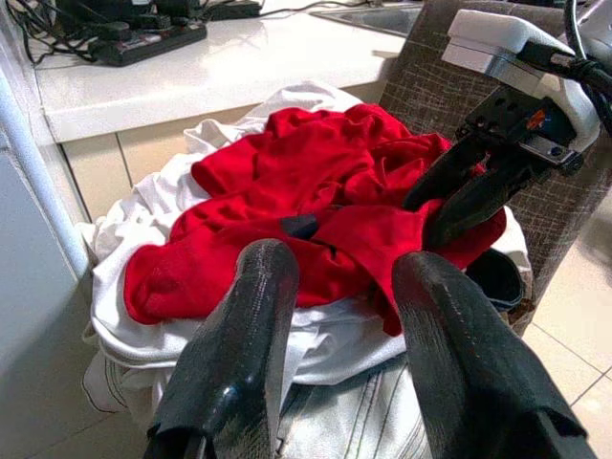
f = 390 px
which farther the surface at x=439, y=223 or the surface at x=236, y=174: The surface at x=236, y=174
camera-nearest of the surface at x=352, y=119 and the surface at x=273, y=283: The surface at x=273, y=283
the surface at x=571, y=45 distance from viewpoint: 0.19 meters
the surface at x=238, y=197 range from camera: 0.33 meters
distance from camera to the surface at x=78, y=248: 0.27 meters
